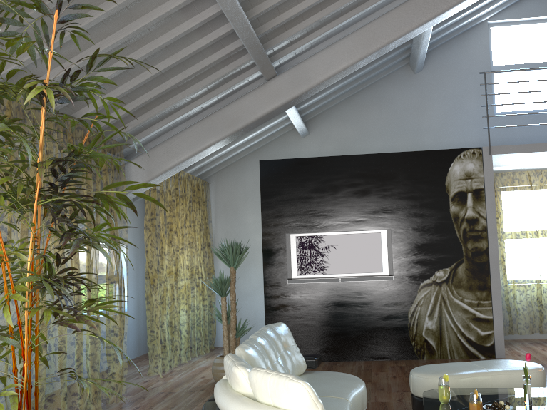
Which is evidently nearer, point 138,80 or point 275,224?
point 138,80

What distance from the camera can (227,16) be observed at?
4946mm

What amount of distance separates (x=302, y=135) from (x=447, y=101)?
227 cm

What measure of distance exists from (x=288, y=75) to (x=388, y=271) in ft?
9.17

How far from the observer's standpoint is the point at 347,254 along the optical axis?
794 centimetres

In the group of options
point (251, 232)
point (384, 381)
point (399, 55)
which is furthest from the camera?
point (251, 232)

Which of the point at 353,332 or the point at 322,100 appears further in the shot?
the point at 322,100

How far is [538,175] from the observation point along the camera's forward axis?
14332 millimetres

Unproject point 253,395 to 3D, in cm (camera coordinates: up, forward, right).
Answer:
(-92, 306, -10)

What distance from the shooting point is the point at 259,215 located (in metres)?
9.92

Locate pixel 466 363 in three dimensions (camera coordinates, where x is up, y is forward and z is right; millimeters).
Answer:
(-1330, 5244, 1623)

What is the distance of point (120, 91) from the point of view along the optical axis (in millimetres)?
5763

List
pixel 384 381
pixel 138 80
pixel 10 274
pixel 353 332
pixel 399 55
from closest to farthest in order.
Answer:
pixel 10 274 < pixel 138 80 < pixel 384 381 < pixel 353 332 < pixel 399 55

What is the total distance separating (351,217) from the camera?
8014 mm

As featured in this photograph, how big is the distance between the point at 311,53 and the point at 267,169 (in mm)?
1685

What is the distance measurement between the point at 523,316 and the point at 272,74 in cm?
955

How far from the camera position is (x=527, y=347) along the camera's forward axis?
8.32 metres

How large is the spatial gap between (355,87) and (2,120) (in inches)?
301

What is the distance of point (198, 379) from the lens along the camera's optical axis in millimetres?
7084

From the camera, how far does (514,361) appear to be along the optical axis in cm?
524

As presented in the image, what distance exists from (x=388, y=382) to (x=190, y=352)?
8.63m

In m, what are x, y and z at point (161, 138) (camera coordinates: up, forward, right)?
(0.78, 7.47, -1.31)
